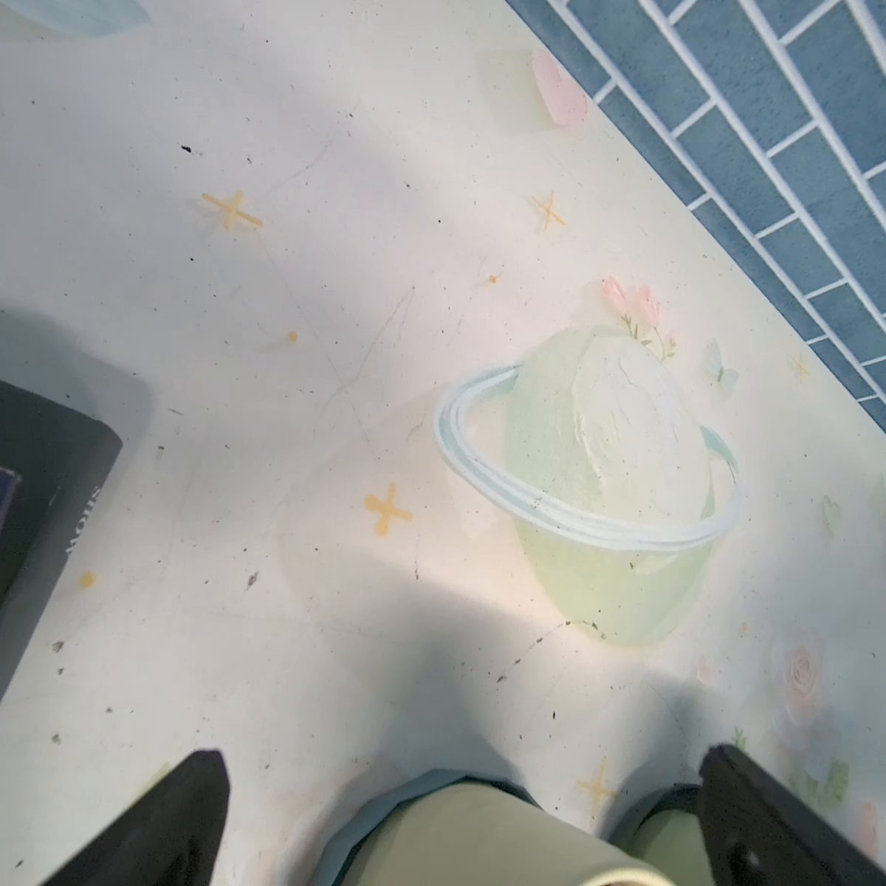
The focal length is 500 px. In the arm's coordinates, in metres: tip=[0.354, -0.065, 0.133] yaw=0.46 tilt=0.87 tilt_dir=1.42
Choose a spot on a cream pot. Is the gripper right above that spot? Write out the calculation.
Cream pot: pixel (499, 836)
Spot straight below the gripper: (288, 671)
Offset right in the image ≈ 0.053 m
Offset up in the image ≈ -0.044 m
Image right, in the arm's axes = (cos(yaw), sin(yaw)) = (cos(0.46), sin(0.46)) = (0.896, 0.444)
Image up, in the arm's axes = (-sin(yaw), cos(yaw)) = (-0.444, 0.896)
Move = offset right × image right + offset up × image up = 0.053 × (0.896, 0.444) + (-0.044) × (-0.444, 0.896) = (0.067, -0.016) m
Goal = tip + move = (0.354, -0.065) + (0.067, -0.016) = (0.421, -0.081) m
Distance to move = √(0.067² + (-0.016)²) = 0.069 m
Lined up (within 0.02 m)? 0.069 ≥ 0.02, so no
